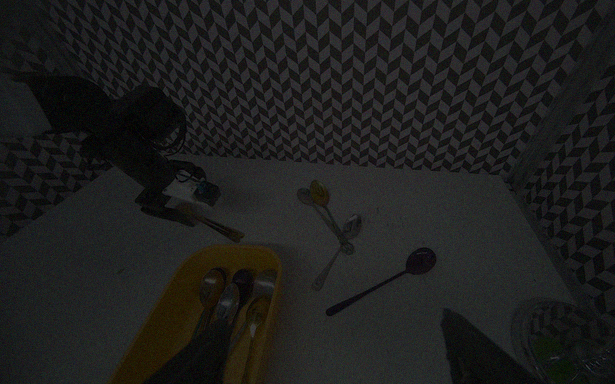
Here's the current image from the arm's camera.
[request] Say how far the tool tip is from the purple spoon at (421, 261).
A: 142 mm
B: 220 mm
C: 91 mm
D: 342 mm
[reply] D
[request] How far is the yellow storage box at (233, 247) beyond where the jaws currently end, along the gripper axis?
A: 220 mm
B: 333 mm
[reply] A
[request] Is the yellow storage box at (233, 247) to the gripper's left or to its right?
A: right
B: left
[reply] B
